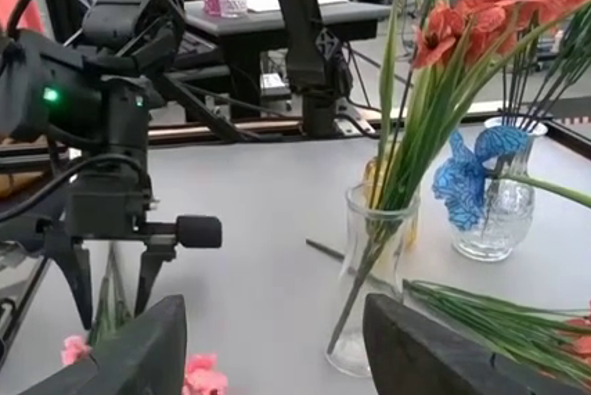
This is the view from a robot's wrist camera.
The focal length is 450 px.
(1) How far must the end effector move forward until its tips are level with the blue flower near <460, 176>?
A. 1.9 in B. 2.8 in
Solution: A
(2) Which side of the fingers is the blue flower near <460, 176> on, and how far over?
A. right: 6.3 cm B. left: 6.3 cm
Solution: A
